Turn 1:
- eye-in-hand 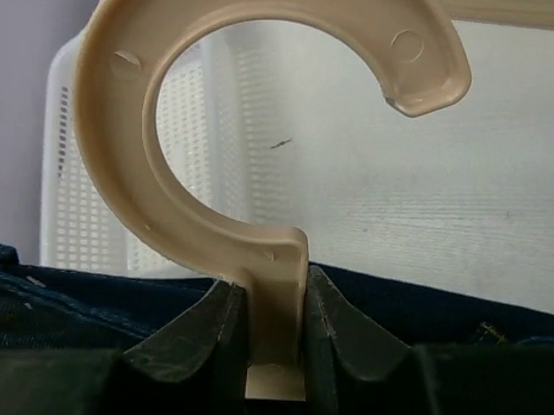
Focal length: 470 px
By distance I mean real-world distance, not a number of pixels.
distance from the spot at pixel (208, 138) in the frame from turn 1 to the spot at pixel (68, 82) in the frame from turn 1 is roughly 297 mm
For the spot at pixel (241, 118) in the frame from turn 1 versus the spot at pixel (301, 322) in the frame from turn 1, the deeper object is the spot at pixel (241, 118) in the frame from turn 1.
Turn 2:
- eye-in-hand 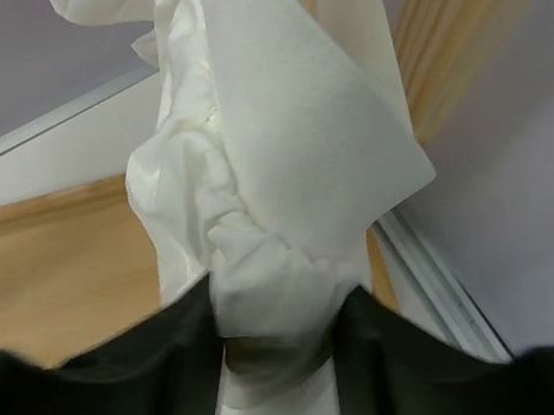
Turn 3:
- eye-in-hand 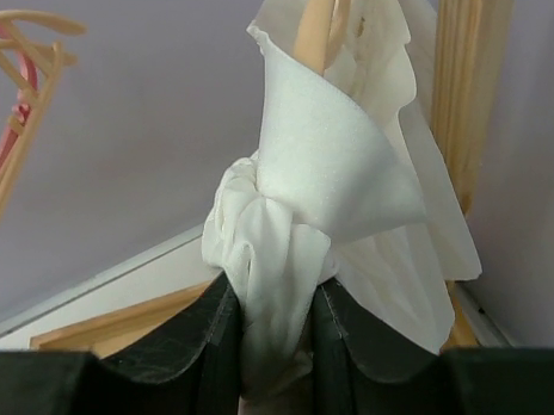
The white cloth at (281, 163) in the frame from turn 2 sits 117 mm from the camera.
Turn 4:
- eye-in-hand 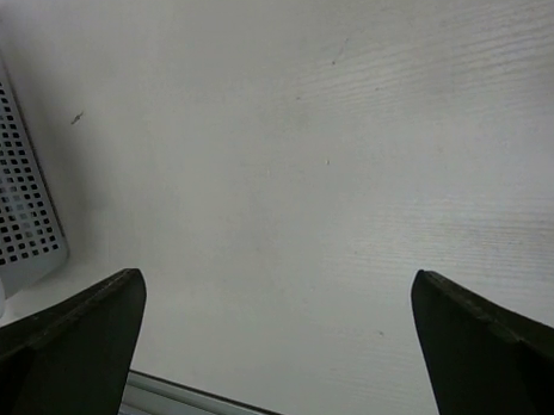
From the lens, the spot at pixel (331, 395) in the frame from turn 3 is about 77 mm away.
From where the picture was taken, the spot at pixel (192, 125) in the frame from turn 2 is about 133 mm away.
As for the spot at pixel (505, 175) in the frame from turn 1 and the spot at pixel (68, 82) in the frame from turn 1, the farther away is the spot at pixel (68, 82) in the frame from turn 1.
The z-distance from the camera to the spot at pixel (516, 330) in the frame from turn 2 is 504 mm.
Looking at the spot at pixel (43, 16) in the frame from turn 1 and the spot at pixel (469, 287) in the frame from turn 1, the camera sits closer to the spot at pixel (469, 287) in the frame from turn 1.
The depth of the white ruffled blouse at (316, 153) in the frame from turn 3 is 137 mm.
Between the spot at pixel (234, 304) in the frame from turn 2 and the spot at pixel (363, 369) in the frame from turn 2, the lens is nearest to the spot at pixel (363, 369) in the frame from turn 2.
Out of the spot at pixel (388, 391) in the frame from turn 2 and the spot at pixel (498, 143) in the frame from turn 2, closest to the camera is the spot at pixel (388, 391) in the frame from turn 2.
